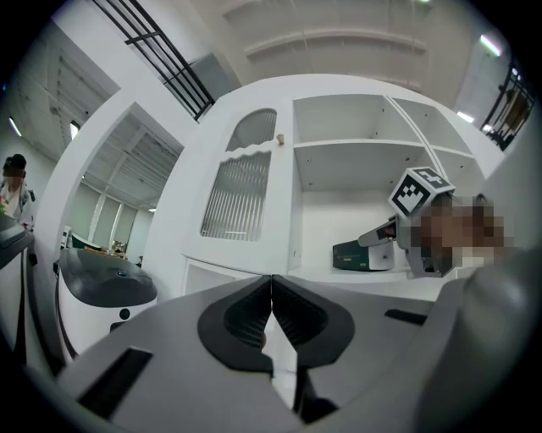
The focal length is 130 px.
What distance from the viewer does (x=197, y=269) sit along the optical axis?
33.1cm

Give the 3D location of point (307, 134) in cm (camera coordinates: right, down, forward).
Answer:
(19.2, -40.8, 56.4)

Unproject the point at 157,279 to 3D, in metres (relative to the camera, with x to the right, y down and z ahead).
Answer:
(-0.787, 0.456, 0.678)

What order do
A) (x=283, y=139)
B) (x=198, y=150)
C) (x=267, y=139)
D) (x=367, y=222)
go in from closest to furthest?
1. (x=283, y=139)
2. (x=267, y=139)
3. (x=367, y=222)
4. (x=198, y=150)

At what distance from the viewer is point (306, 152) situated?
32.7cm

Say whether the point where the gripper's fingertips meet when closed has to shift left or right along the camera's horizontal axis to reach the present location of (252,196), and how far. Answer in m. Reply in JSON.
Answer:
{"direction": "left", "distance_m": 0.047}

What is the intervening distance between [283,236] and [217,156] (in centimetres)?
36.2

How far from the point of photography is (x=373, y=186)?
40.9cm

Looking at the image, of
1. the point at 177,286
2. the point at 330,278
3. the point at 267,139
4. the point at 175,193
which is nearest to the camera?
the point at 330,278

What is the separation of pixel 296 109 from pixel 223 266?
2.117 feet

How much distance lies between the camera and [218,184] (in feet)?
1.167

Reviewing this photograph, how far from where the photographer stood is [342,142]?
0.276 metres

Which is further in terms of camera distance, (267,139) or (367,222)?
(367,222)

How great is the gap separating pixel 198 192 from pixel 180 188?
759 mm

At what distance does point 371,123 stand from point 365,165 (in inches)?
13.42

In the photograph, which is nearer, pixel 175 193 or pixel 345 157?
pixel 345 157

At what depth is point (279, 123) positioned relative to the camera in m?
0.360

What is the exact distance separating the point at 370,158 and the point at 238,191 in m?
0.386

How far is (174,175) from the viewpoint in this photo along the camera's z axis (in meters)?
1.069

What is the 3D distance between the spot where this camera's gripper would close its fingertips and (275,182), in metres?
0.214

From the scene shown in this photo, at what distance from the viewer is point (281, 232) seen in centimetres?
23.8

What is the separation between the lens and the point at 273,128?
364mm

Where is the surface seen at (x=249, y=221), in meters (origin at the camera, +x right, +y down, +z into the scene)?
(-0.043, 0.013, 0.275)

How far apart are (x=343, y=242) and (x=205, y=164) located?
3.348 ft

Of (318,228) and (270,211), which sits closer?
(270,211)

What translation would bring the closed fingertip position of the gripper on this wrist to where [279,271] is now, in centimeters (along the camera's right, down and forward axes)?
(1.0, 4.6, 10.3)

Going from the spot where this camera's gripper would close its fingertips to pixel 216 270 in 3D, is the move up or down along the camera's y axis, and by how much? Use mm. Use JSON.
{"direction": "down", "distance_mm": 76}
